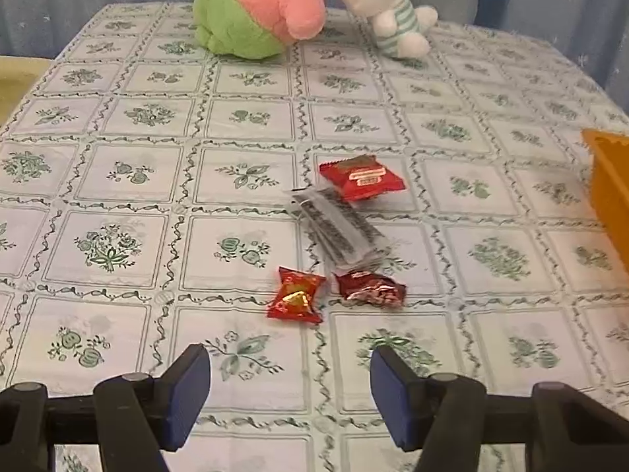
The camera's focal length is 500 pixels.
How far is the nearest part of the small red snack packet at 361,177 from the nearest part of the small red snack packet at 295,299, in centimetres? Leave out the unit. 7.7
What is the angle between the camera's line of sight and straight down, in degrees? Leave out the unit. 45
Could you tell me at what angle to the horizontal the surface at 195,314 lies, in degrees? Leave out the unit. 0
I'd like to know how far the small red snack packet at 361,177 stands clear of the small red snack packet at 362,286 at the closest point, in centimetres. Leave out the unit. 6.6
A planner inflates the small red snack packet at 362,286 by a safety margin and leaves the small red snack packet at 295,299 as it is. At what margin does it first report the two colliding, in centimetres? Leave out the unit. 1.0
